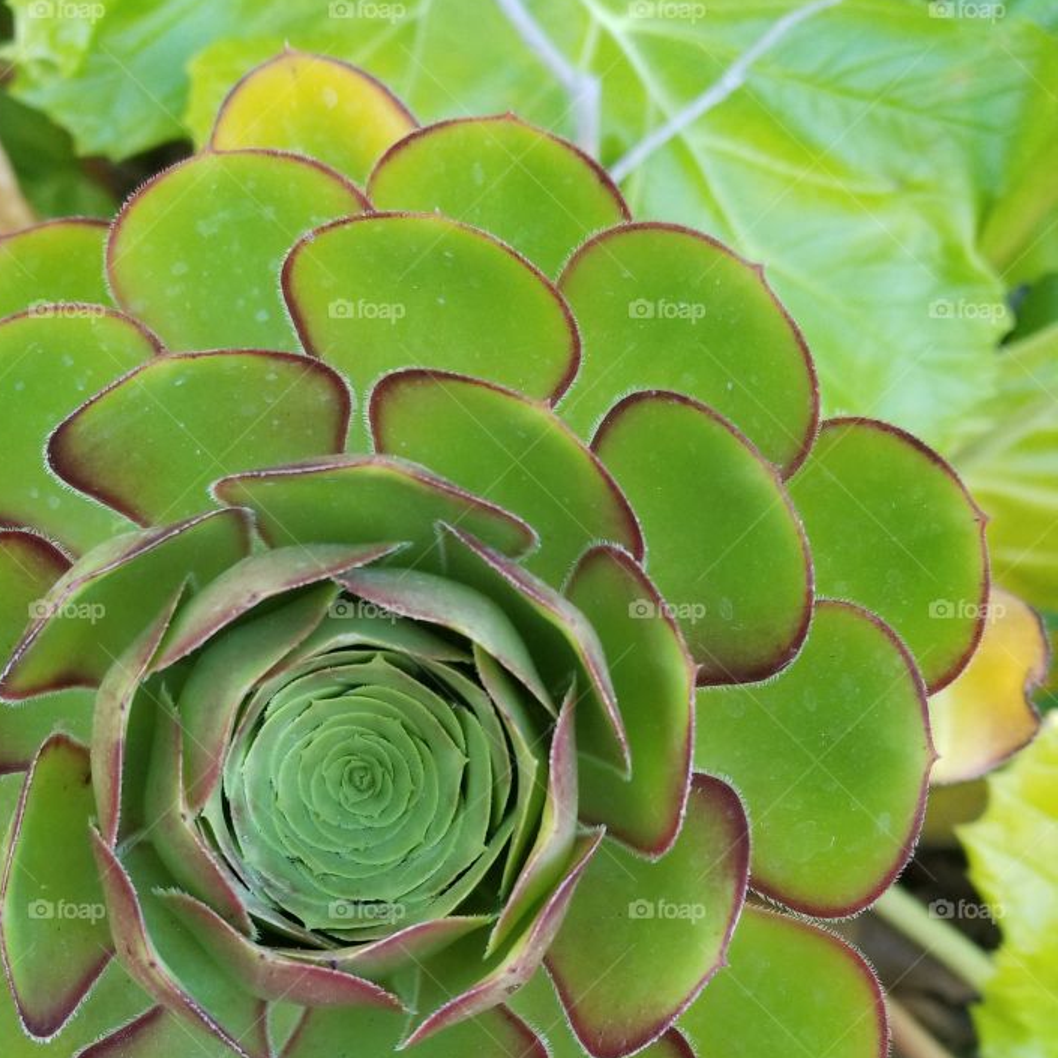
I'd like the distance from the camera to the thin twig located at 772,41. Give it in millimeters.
~438 millimeters
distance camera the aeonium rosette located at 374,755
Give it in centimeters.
~32.7 centimeters
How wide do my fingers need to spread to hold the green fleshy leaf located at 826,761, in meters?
~0.042 meters
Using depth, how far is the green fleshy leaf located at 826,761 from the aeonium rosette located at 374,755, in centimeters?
~6.2 centimeters
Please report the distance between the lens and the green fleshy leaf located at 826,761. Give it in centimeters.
~33.8 centimeters
